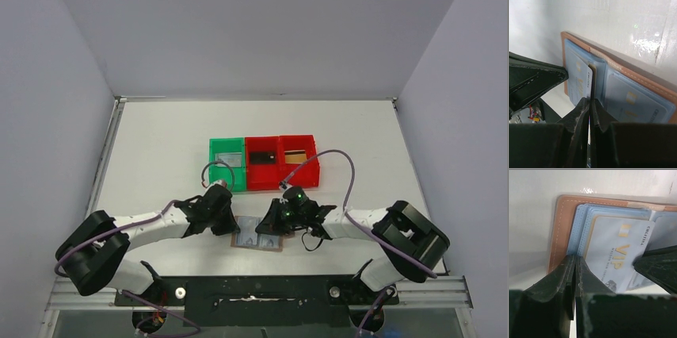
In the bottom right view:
Looking at the image, how far left or right of the fingertips is the white VIP card at (617, 248) (centimeters)? Number only. Use signs: + is right.
Answer: 3.5
From the tips of the fingers, how far forward along the approach axis is the white VIP card at (617, 248) (centimeters)? Number only.
Answer: 1.2
